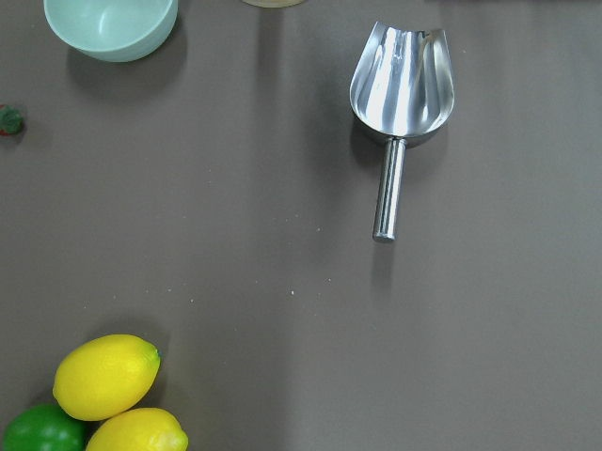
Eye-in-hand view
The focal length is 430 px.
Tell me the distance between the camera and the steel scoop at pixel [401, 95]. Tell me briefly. About 42.7 cm.
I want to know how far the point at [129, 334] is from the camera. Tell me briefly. Depth: 41.8 cm.
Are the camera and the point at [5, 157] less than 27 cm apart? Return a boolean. False
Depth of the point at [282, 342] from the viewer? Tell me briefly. Estimated at 40.6 cm.
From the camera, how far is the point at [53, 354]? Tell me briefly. The depth is 41.9 cm.
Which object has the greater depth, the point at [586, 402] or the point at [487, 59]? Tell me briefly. The point at [487, 59] is farther.
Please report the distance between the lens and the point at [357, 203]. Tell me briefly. Close to 42.6 cm.
